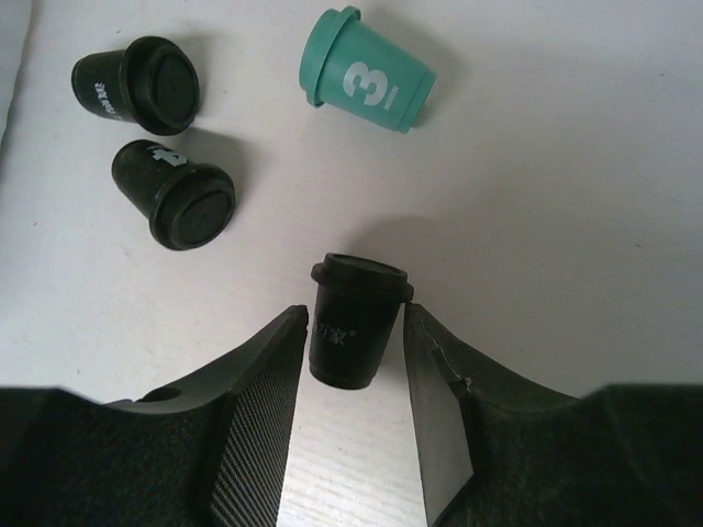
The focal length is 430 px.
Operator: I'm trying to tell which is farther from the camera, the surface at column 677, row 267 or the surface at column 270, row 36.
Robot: the surface at column 270, row 36
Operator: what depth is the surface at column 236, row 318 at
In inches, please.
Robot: 7.0 inches
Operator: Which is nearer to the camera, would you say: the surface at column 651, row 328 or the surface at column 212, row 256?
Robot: the surface at column 651, row 328
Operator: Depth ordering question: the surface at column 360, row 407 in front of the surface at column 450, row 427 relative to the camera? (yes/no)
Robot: no
